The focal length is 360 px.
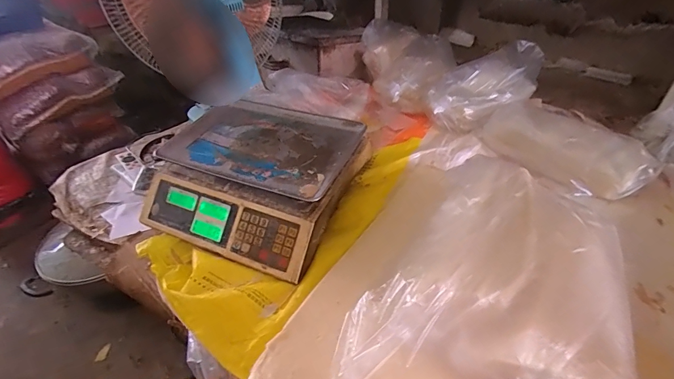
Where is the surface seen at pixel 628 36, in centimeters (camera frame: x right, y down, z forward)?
(83.7, -44.0, 102.0)

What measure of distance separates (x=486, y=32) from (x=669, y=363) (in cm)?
119.1

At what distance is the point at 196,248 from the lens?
1.983ft

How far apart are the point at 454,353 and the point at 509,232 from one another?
6.19 inches

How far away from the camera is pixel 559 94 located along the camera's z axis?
102.0cm

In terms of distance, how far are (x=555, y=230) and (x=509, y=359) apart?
6.79 inches

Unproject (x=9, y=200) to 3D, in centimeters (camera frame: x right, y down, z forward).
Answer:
(-132.7, 4.5, 144.3)

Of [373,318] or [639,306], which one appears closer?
[373,318]

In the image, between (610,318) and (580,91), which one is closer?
(610,318)

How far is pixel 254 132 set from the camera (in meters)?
0.706

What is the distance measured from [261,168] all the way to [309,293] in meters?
0.230

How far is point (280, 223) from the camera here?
0.561m

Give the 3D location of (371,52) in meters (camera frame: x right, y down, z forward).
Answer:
(0.092, -0.368, 0.955)

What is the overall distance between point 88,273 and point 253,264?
658 mm

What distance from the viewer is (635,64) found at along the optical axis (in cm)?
103.8

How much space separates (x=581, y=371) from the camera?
1.056ft

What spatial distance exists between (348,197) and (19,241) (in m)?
1.473

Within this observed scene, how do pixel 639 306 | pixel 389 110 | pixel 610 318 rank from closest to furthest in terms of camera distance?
pixel 610 318 < pixel 639 306 < pixel 389 110

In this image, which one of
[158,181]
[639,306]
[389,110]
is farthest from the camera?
[389,110]

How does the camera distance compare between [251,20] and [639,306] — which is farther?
[251,20]

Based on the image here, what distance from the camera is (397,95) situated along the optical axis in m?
0.854

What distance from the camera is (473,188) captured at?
0.479 meters

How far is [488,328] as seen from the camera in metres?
0.351
